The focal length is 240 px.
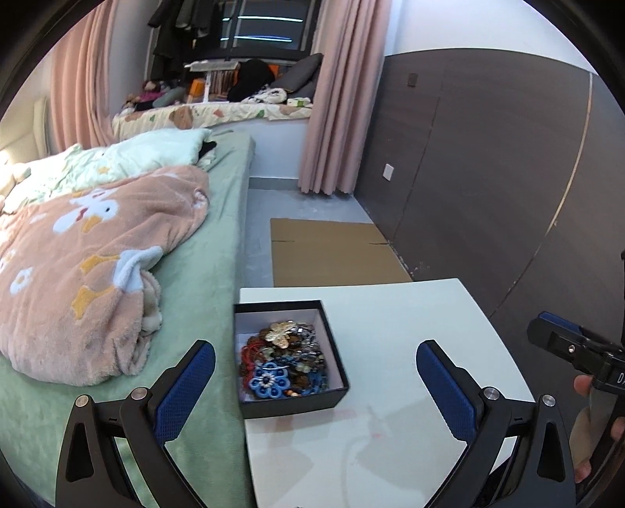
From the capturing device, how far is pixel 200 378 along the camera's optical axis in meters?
0.087

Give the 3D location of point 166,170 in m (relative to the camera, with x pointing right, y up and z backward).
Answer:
(-0.396, 0.271, -0.518)

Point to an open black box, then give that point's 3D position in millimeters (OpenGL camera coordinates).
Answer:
(250, 410), at (-59, -128, -191)

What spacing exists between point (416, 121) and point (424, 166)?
27.0 centimetres

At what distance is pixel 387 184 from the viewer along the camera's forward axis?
1350 mm

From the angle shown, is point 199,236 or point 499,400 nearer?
point 499,400

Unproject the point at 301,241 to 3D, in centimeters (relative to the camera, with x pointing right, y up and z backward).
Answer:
(-6.6, 15.8, -125.9)

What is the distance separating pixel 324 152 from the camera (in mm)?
1460

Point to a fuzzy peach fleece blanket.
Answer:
(90, 269)

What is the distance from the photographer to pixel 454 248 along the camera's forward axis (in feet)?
2.832

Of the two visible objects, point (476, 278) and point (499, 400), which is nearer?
point (499, 400)

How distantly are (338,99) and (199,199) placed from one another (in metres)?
1.268

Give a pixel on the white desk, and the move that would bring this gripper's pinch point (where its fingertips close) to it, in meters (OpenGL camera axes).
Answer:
(390, 344), offset (0.109, -0.068, -0.189)

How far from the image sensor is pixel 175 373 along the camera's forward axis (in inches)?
2.93

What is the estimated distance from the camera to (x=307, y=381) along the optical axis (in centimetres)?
23.2

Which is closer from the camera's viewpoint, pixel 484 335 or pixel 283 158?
pixel 484 335

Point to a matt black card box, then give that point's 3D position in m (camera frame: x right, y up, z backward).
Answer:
(289, 404), at (-0.023, -0.123, -0.198)

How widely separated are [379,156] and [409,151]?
0.343 meters

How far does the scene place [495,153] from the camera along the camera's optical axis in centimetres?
59.8

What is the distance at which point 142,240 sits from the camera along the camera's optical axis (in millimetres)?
320

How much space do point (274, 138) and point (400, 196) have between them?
0.946 metres
